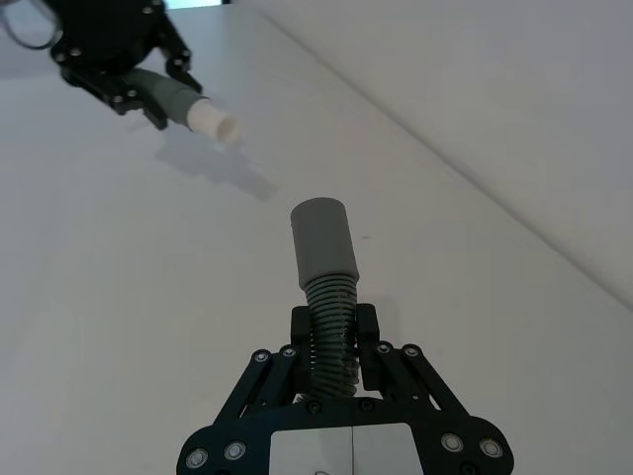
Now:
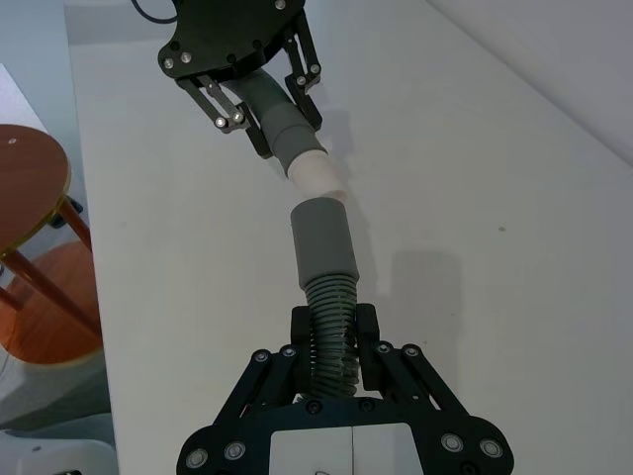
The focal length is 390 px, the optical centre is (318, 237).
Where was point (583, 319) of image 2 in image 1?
[421, 298]
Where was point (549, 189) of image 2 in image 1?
[390, 197]
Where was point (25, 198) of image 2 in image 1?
out of view
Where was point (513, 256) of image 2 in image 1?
[363, 255]
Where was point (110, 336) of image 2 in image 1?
out of view
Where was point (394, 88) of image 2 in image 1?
[258, 124]
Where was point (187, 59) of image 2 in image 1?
moved
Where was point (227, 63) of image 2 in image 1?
moved
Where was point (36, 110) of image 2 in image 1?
out of view
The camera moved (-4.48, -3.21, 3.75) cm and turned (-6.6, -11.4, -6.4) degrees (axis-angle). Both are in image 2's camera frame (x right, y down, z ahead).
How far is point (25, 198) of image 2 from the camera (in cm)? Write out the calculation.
Match in image 1: out of view, so can't triangulate
Depth by eye ~ 73.0 cm
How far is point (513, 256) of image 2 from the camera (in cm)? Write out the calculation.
Match in image 1: (363, 255)
Lens distortion: small
With the camera's turn undone = (363, 255) rotated by (6.6, 11.4, 6.4) degrees = (445, 219)
Shift in x = 445 - 513 = -68 px
Pixels from centre = 445 - 318 = 127 px
Depth = (focal length * move right - pixels from centre * move ahead) / shift = (390 * (-4.48) - 127 * 3.75) / (-68) = (-1747.2 - 476.25) / (-68) = -2223.45 / (-68) = 32.7 cm
